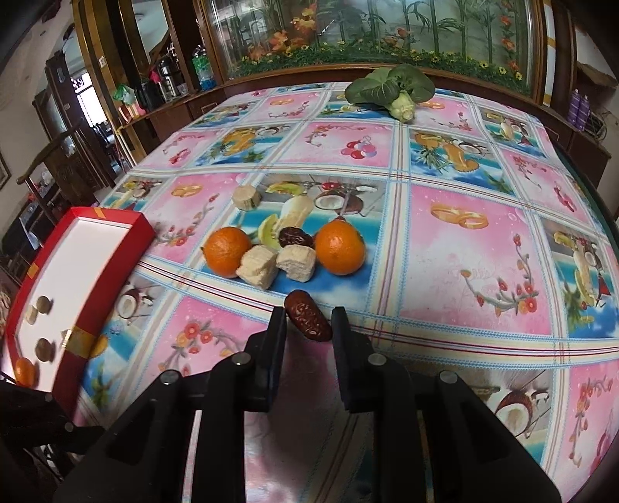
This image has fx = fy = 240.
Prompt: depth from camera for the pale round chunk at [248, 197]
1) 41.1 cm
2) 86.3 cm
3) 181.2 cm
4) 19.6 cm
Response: 4

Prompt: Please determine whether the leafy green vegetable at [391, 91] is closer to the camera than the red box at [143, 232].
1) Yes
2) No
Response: 2

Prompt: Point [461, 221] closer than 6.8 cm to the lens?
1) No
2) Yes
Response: 1

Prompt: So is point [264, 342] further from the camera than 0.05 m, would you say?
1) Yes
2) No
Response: 1

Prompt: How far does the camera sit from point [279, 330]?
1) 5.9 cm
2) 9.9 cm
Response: 2

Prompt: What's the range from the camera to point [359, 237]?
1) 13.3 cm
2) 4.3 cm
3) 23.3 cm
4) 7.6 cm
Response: 1

